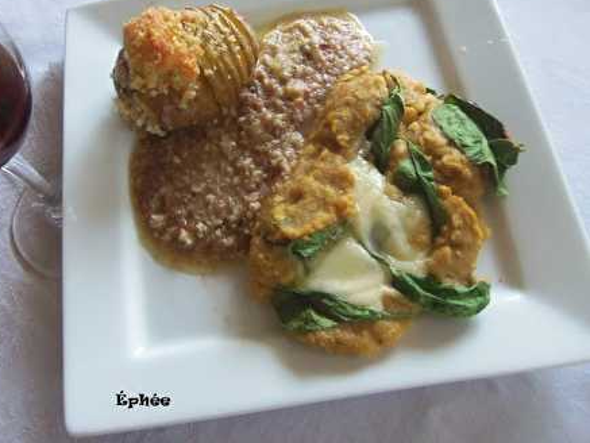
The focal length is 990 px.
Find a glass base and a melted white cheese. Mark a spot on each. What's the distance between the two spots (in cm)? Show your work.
Glass base: at (37, 234), depth ≈ 57.1 cm
Melted white cheese: at (377, 235), depth ≈ 50.1 cm
Gap across the image ≈ 18.8 cm
Depth gap = 57.1 - 50.1 = 7.0 cm
Straight-line distance = √(gap across the image² + depth gap²) = √(18.8² + 7.0²) = 20.1 cm
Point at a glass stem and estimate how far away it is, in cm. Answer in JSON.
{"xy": [31, 178], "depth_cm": 54.6}
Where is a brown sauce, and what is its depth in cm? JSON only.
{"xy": [240, 145], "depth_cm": 57.2}
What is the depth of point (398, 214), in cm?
50.4
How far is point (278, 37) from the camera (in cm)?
60.5
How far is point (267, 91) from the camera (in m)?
0.586
